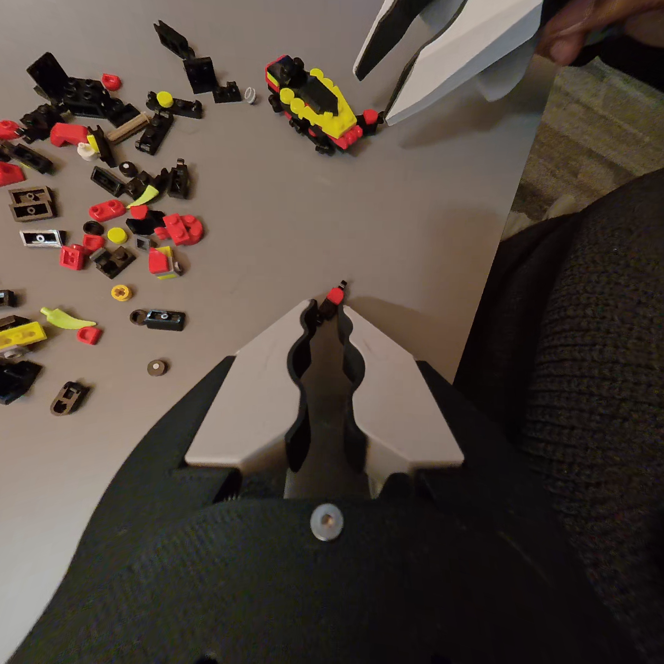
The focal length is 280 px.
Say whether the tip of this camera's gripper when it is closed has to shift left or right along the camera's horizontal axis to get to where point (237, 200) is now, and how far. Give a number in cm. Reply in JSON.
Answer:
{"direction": "left", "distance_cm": 5.4}

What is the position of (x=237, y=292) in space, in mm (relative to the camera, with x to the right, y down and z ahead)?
(-51, -21, 149)

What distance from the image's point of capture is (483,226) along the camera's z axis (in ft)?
0.61

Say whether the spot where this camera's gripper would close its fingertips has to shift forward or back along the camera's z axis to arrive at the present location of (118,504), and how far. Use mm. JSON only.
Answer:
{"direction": "back", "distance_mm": 97}

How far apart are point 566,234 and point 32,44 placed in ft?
1.08

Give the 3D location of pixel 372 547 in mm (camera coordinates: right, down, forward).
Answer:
(7, 36, 47)

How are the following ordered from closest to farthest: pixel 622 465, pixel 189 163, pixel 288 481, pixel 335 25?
pixel 622 465
pixel 288 481
pixel 189 163
pixel 335 25

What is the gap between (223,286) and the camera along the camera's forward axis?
149 mm

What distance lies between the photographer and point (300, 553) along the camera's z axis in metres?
0.05

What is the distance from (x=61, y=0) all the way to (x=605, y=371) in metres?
0.35

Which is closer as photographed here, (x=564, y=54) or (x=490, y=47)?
(x=490, y=47)

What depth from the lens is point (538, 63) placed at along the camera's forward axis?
22.5 centimetres

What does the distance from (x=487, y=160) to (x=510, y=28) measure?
9.7cm

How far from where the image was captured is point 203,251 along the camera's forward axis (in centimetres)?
15.0

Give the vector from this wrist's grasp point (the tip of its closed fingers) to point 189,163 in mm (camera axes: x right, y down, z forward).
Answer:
(-81, -81, 6)

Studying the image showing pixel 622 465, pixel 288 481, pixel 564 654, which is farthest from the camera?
pixel 288 481

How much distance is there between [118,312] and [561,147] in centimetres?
171.3

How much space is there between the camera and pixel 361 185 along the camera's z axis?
0.17 meters

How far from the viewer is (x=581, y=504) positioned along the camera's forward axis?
0.10 m

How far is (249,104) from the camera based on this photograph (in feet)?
0.57

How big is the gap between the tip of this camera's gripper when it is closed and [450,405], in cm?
8.9

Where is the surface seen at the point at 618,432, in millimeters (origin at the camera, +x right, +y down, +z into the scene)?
(106, 37, 103)

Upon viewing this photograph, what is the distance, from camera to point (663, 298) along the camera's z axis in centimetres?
11.3

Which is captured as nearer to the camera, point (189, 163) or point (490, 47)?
point (490, 47)

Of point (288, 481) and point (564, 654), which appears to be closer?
point (564, 654)

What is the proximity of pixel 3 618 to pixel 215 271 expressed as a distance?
164mm
